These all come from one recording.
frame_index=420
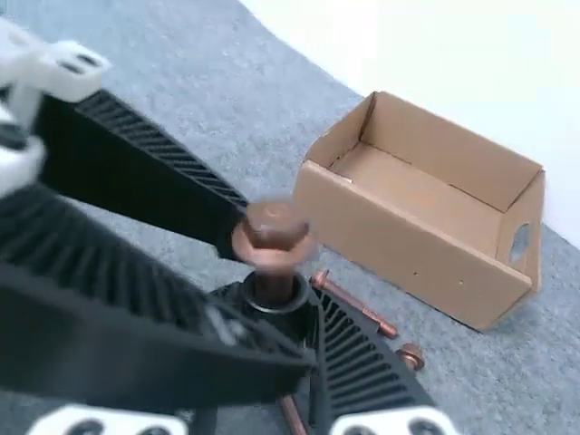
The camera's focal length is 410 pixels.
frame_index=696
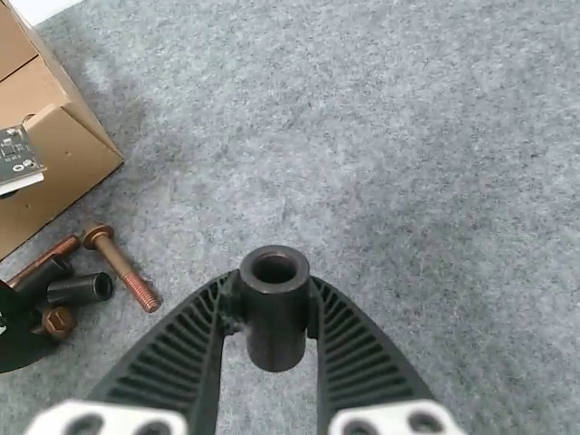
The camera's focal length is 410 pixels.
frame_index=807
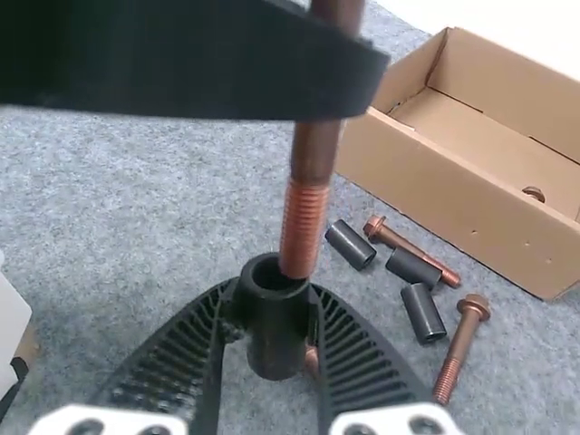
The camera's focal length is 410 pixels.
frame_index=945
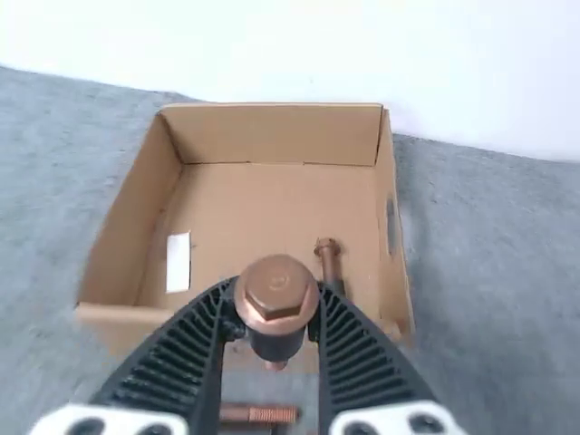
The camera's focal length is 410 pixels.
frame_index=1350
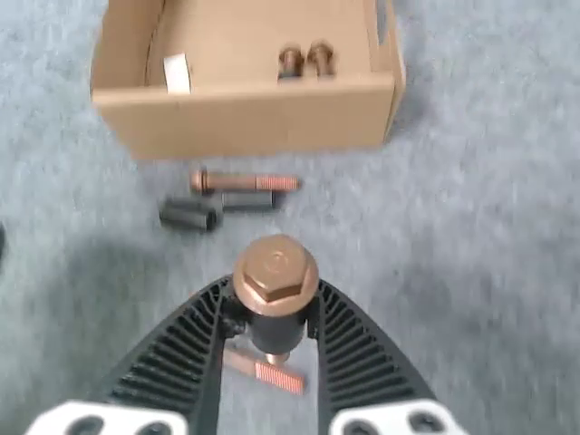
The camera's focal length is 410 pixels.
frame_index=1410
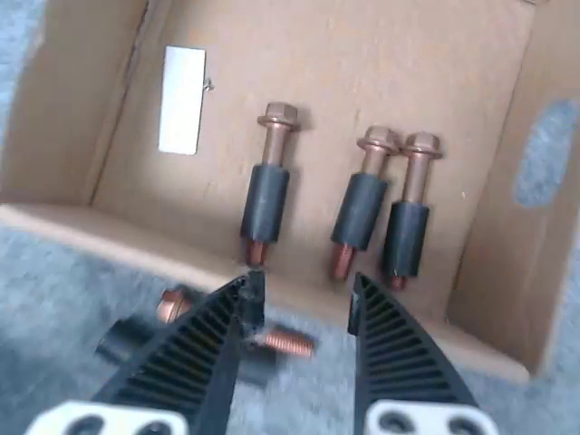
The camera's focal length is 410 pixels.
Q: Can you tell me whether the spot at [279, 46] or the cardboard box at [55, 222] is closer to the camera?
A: cardboard box at [55, 222]
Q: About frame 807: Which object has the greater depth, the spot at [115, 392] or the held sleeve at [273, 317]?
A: held sleeve at [273, 317]
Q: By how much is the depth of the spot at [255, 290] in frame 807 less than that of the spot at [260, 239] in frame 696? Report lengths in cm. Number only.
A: 14.5
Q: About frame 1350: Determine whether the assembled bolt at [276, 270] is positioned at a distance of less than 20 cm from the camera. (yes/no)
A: yes
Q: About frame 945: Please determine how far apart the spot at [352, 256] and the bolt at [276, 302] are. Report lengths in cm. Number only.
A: 22.3
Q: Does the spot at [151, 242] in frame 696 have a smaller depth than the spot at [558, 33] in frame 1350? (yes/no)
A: yes
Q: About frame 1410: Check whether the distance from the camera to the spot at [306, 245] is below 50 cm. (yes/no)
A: yes
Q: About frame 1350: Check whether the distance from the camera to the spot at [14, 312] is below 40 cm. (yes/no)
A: yes
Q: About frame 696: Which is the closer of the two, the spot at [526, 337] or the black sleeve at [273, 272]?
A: black sleeve at [273, 272]
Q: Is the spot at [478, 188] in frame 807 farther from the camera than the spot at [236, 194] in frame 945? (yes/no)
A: no
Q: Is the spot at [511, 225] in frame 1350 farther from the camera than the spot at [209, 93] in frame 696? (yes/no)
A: no
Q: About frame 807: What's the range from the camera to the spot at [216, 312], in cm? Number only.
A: 10.8
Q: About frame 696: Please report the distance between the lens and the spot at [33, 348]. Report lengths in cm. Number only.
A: 23.9
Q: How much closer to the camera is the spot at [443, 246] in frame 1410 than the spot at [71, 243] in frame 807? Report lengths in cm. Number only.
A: 4.9
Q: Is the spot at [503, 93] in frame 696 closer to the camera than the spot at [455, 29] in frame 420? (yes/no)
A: yes
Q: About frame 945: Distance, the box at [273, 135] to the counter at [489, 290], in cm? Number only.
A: 21.0
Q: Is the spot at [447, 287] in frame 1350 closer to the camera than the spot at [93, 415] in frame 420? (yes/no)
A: no
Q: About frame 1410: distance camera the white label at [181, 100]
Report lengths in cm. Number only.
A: 19.6
